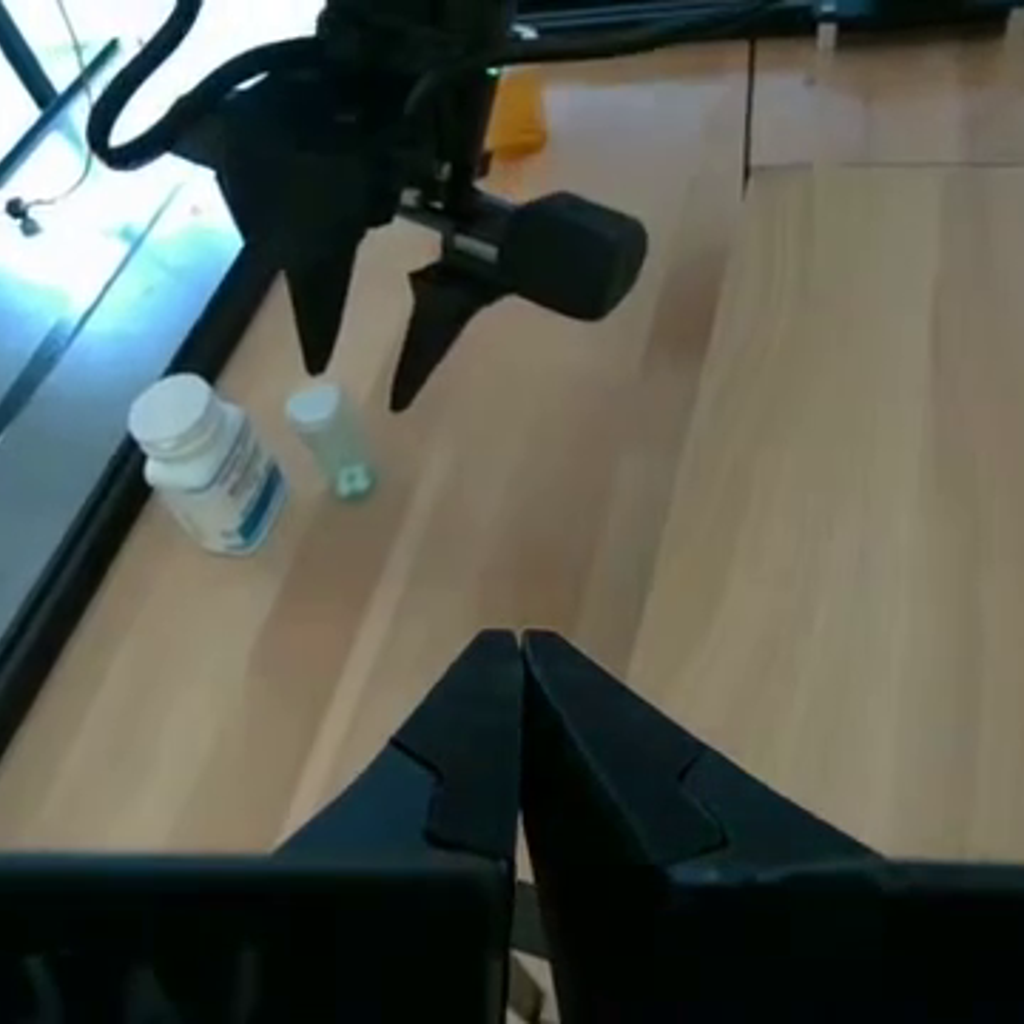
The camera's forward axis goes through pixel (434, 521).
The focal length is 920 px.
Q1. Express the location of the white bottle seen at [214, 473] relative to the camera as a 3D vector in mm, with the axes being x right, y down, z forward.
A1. (-98, -21, 411)

